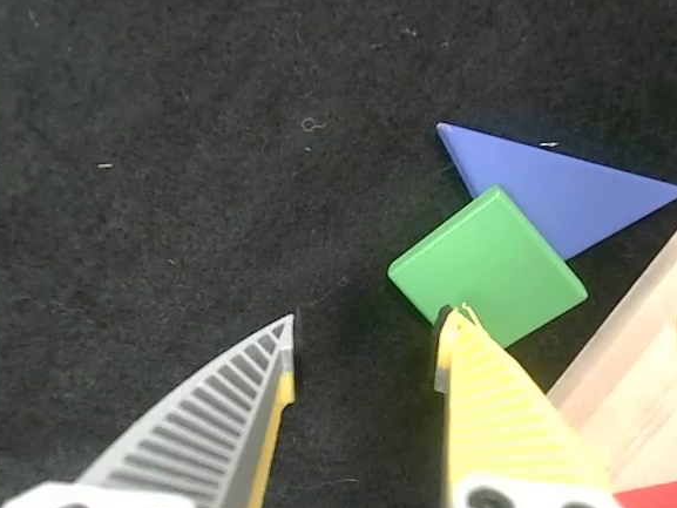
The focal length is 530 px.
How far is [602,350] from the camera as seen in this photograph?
0.496 feet

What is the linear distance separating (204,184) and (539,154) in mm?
86

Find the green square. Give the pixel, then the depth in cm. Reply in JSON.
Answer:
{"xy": [487, 271], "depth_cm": 13.8}

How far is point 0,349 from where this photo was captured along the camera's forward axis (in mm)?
144

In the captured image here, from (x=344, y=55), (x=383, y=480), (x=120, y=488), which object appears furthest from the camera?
(x=383, y=480)

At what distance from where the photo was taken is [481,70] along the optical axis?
138mm

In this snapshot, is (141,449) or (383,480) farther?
(383,480)

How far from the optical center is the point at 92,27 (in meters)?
0.130

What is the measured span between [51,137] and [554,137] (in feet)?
0.426

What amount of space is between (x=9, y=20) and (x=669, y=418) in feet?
0.675

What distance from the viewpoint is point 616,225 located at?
14.1 centimetres

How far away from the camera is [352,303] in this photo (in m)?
0.147

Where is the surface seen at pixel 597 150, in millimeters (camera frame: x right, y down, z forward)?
(69, -27, 143)

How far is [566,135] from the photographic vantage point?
142 mm

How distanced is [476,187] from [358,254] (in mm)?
35

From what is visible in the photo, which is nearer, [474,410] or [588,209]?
[474,410]

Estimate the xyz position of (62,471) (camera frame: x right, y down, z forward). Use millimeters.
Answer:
(-79, 62, 152)

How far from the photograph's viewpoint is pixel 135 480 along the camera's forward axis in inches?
3.13
